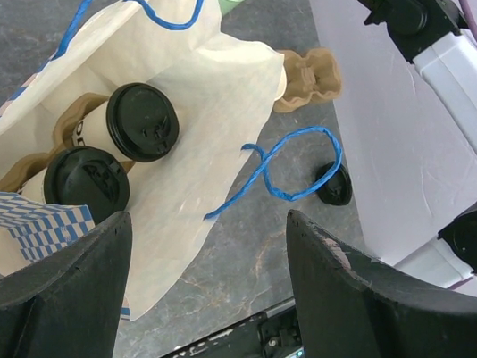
[request] Left or right of the claw is the black lid at pixel column 141, row 117?
[reply] Should be left.
[request] How far ahead of your fingertips is the black lid at pixel column 141, row 117, counting only the way the gripper faces?
[reply] That'd be 9.0 inches.
[request] How far to the side of the end effector does the blue-and-white checked paper bag at pixel column 218, row 74 lie?
[reply] Something like 0.4 inches right.
